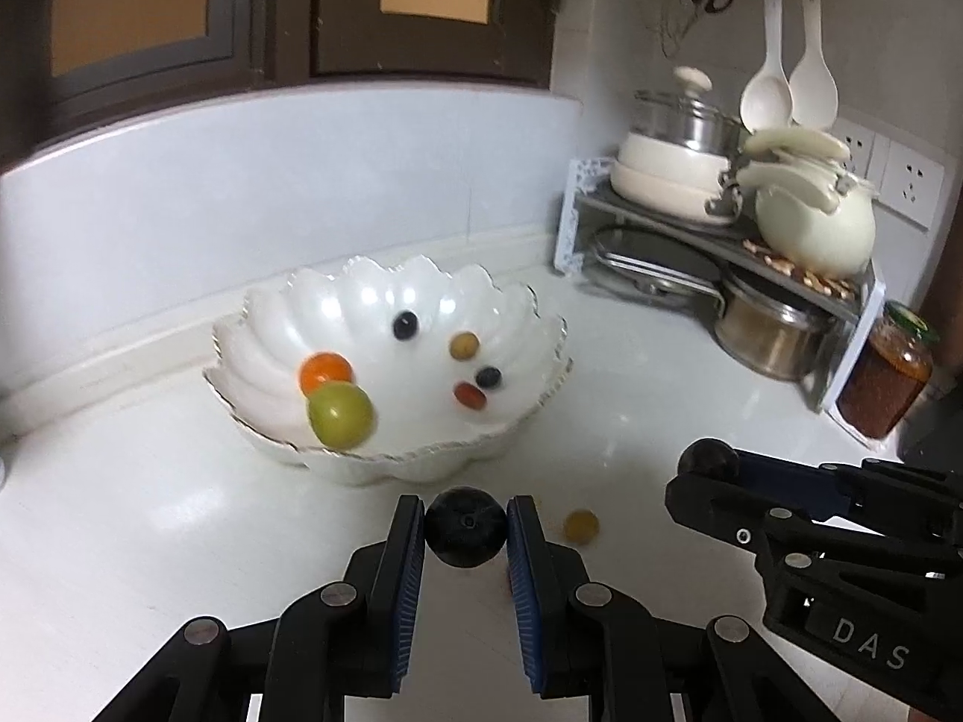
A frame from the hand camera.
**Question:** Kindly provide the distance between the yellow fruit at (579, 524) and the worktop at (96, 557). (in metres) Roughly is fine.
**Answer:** about 0.34 metres

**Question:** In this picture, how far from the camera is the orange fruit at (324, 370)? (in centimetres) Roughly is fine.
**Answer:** about 35 centimetres

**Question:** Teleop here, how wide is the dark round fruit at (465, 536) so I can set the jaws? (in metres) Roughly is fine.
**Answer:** about 0.02 metres

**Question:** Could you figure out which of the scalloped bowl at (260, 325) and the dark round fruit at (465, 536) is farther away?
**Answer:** the scalloped bowl

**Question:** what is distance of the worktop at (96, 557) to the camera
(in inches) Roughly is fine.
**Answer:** about 9 inches

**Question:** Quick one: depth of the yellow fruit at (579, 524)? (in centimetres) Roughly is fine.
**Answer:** about 28 centimetres

